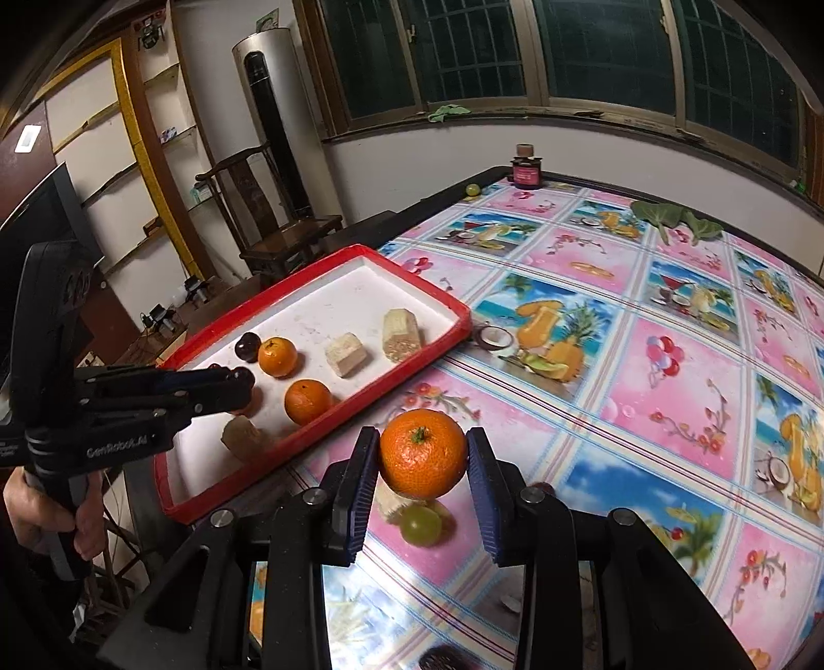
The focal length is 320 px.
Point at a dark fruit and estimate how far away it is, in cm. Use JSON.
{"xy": [247, 347], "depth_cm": 28.0}
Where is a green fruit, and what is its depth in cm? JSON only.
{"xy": [422, 524], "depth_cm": 14.9}
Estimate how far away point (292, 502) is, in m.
0.07
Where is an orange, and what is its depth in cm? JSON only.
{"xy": [422, 442], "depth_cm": 10.5}
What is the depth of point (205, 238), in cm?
155.2
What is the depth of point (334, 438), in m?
0.22
